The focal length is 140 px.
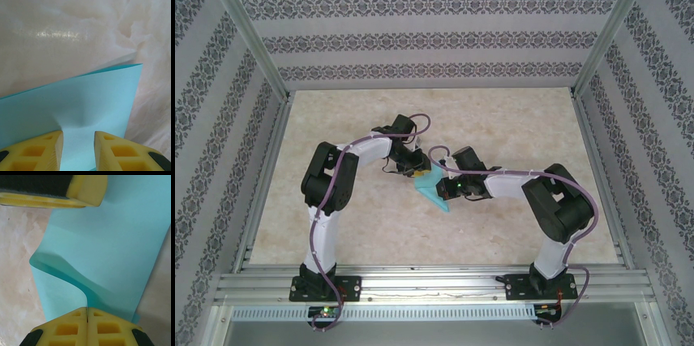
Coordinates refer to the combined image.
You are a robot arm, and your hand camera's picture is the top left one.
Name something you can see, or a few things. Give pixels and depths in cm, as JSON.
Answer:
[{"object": "sheet", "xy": [72, 103], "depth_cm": 8.5}]

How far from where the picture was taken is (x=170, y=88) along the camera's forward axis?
171 millimetres

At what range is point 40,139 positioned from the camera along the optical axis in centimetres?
7.5

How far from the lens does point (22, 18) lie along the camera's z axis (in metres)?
0.052

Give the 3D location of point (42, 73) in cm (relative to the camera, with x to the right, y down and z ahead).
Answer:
(-2.1, -0.6, 6.7)

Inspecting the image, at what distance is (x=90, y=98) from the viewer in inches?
3.64

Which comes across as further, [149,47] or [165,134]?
[165,134]

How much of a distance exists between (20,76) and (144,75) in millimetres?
101

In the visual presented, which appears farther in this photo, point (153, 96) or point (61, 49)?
point (153, 96)

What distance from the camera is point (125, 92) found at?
0.368ft

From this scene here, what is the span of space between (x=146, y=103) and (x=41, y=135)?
11.4 cm

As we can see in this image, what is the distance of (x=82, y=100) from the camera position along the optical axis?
8.9 cm

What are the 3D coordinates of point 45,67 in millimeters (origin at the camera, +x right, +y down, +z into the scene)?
(-19, -9, 66)

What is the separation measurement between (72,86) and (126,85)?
0.048 m

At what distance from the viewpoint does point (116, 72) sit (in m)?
0.096

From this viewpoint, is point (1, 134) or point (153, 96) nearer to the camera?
point (1, 134)

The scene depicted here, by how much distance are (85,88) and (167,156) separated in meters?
0.366

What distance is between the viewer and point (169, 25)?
4.50 inches
